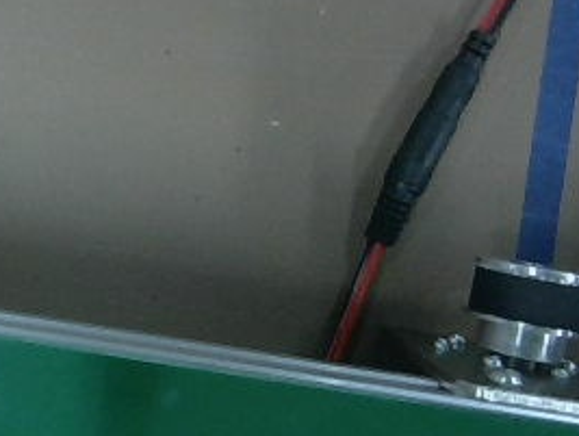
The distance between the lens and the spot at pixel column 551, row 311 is 232 mm.
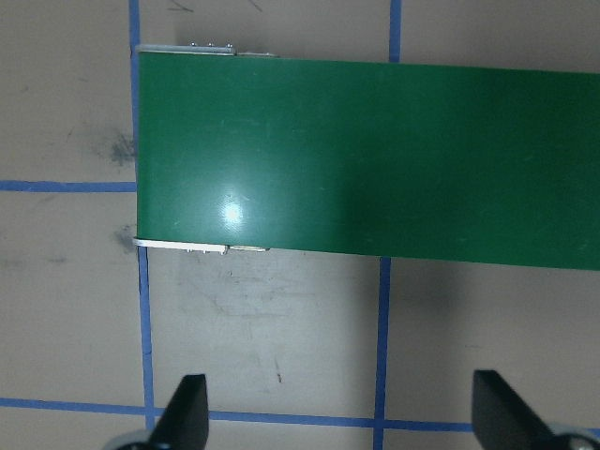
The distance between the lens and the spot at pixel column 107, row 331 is 450 mm.
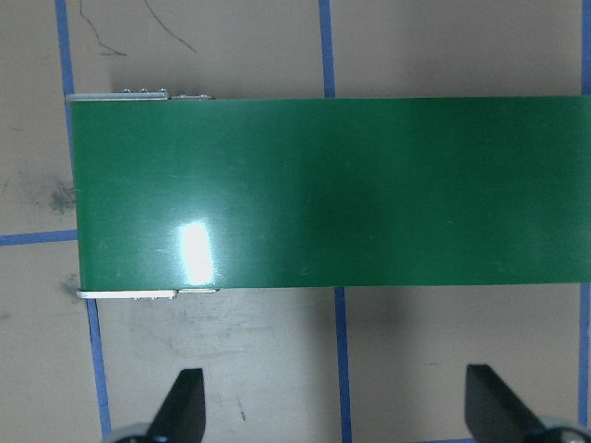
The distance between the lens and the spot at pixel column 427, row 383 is 428 mm.
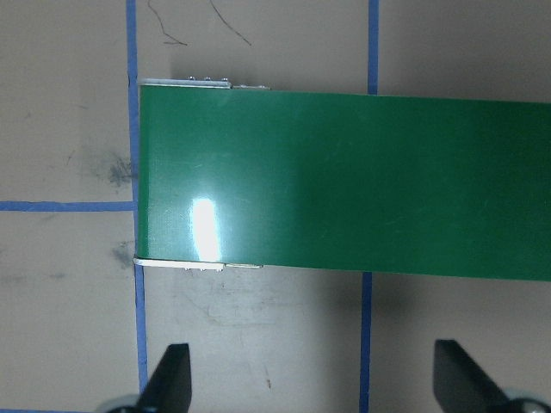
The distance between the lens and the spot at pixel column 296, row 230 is 349 mm.
